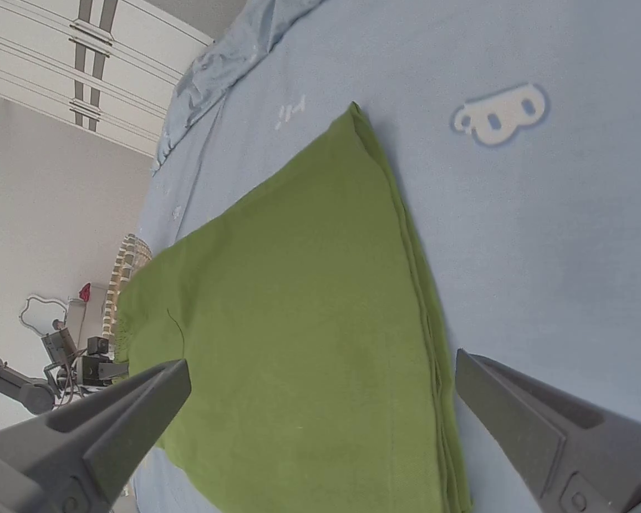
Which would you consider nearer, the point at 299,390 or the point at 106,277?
the point at 299,390

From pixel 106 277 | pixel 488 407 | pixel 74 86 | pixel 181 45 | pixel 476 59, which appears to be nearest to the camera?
pixel 488 407

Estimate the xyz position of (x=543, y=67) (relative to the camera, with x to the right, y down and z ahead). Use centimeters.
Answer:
(11.9, -9.5, 10.7)

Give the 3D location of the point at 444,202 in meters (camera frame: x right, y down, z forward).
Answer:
(0.066, -0.027, 0.143)

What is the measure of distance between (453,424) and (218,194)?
392mm

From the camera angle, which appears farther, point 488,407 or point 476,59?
point 476,59

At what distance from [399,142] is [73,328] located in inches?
140.85

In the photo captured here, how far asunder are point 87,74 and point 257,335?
194.6 centimetres

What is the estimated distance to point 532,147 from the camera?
111mm

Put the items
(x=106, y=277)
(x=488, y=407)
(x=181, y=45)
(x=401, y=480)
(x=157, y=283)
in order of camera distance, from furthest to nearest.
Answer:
(x=106, y=277), (x=181, y=45), (x=157, y=283), (x=401, y=480), (x=488, y=407)

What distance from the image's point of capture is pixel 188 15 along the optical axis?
0.895m

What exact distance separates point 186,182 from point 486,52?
0.612 meters

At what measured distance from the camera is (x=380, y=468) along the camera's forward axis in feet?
0.392

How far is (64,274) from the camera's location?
2.525 m

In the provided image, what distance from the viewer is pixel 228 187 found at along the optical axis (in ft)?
1.237

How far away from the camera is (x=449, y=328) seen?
0.127 metres

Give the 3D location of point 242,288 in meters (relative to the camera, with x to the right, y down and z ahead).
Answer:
(-0.069, 0.029, 0.250)

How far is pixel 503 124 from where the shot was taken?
124 millimetres

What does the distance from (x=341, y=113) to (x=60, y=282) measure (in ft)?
12.187

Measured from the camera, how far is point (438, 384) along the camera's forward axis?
0.388 ft

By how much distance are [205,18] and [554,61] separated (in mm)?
1410

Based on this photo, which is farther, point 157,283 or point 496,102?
point 157,283

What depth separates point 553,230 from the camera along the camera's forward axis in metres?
0.101
